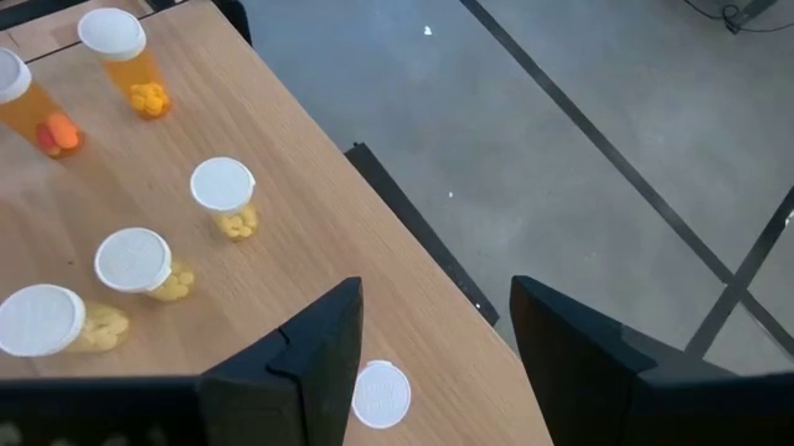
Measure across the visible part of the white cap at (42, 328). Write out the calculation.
True size: about 2.6 cm
Opposite edges: (42, 284), (42, 354)
Apparent size = 354 - 284 = 70 px
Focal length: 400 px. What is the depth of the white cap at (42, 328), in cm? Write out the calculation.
Depth = focal length * true size / apparent size = 400 * 2.6 / 70 = 14.9 cm
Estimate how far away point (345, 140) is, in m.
1.372
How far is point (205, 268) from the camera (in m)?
0.225
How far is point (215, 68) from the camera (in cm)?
26.3
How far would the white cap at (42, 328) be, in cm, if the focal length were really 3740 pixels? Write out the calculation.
Depth = focal length * true size / apparent size = 3740 * 2.6 / 70 = 138.9 cm
